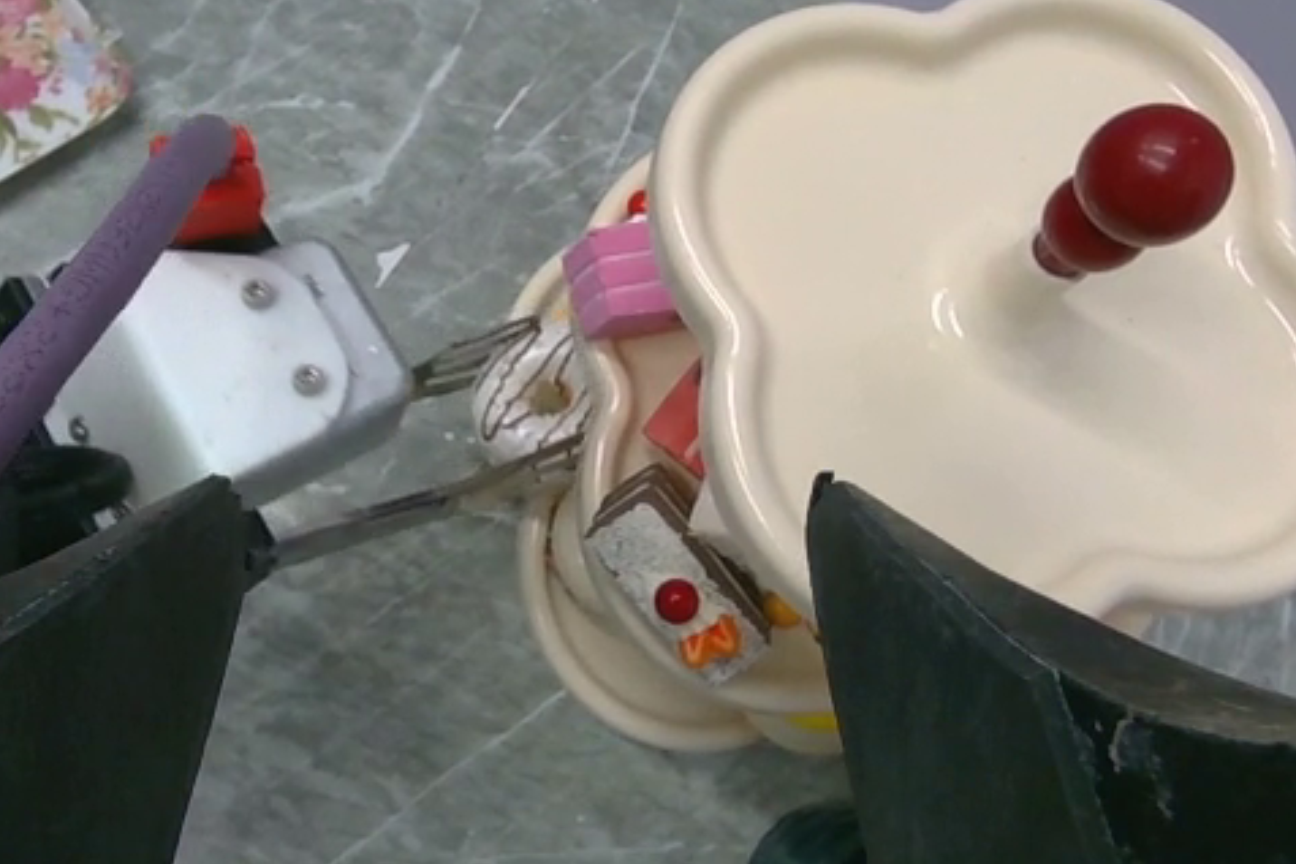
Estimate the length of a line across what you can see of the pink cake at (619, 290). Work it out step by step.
Actual span ≈ 3.9 cm
Endpoints: (601, 226), (633, 336)
Apparent span = sqrt((633 - 601)^2 + (336 - 226)^2) = 115 px
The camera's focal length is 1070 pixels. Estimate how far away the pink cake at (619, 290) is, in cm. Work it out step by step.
Distance from the camera = focal length * actual span / apparent span = 1070 * 3.9 / 115 = 36.3 cm
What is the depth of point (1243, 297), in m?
0.288
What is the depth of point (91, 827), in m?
0.101
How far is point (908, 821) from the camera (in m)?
0.105
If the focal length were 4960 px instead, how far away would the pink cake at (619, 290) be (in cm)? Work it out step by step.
Distance from the camera = focal length * actual span / apparent span = 4960 * 3.9 / 115 = 168.2 cm
